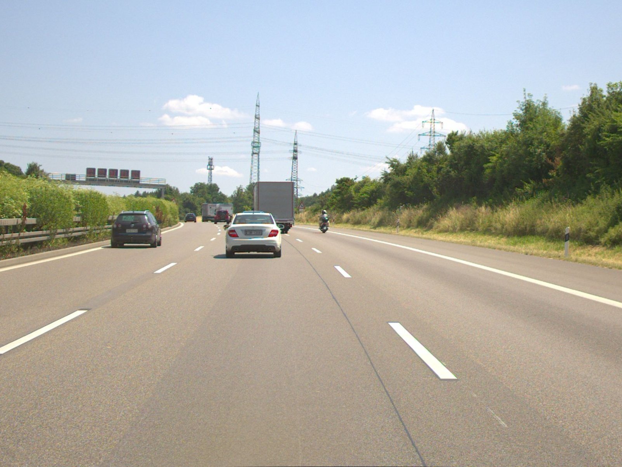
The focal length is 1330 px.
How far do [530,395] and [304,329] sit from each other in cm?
624

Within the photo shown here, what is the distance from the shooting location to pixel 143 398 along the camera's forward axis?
35.1ft

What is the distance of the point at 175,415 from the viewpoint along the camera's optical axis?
32.3 ft

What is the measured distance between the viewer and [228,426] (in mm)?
9312

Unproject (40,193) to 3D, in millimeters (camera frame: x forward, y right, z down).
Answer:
(43776, -8871, -1281)

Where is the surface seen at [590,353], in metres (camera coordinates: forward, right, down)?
(14.33, 3.01, 1.28)

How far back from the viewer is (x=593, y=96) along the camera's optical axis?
69195 mm

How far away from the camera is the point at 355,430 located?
924cm

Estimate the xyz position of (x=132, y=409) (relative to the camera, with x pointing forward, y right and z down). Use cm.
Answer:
(1017, -136, 133)

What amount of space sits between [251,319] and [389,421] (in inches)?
344

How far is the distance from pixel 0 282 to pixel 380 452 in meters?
19.8

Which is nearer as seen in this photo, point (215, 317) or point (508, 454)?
point (508, 454)

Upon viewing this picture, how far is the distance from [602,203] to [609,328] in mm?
40718

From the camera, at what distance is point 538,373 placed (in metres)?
12.6

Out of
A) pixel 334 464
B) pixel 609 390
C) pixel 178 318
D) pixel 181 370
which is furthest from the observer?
pixel 178 318

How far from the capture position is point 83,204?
50.3 m

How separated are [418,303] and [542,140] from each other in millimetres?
59558

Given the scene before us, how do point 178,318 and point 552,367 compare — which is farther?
point 178,318

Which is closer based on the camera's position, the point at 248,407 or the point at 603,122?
the point at 248,407

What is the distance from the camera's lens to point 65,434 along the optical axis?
29.4 feet

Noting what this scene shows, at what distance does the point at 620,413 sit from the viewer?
1009cm

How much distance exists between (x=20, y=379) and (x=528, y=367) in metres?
4.83

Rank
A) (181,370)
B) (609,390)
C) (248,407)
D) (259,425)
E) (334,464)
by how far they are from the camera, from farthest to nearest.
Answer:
(181,370) → (609,390) → (248,407) → (259,425) → (334,464)
